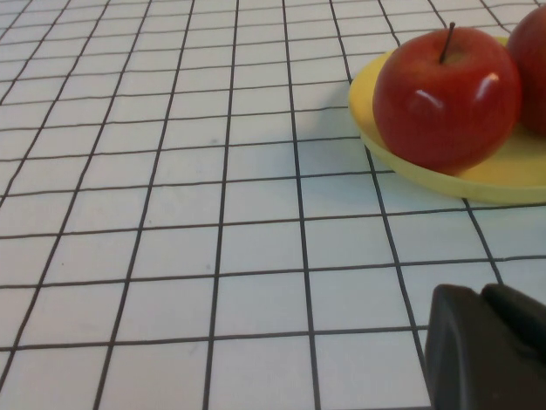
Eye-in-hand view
How far off is the yellow plate seen at <517, 183> from whoever took this picture? Give it in mm. -> 317 millimetres
When you look at this picture and think about how far things are from the camera, which would you say is nearer, the spot at <321, 106> or the spot at <414, 99>? -> the spot at <414, 99>
camera to the spot at <121, 200> distance pls
Give it in mm. -> 339 millimetres
Kindly provide the distance between the spot at <321, 106> and the yellow plate seen at <517, 183>. Give it in mm. -> 152 millimetres
what depth is the spot at <228, 91> at
Give it in mm. -> 433 millimetres
How far is the spot at <409, 208> from me, looking through this camera? Give it in mm. -> 312 millimetres
